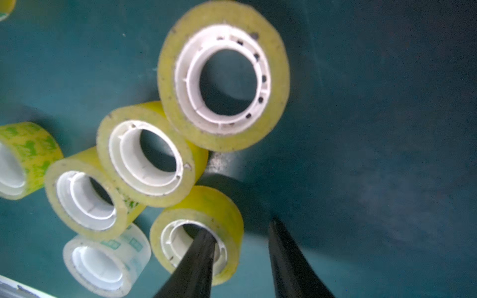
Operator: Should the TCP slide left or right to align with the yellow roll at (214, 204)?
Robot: left
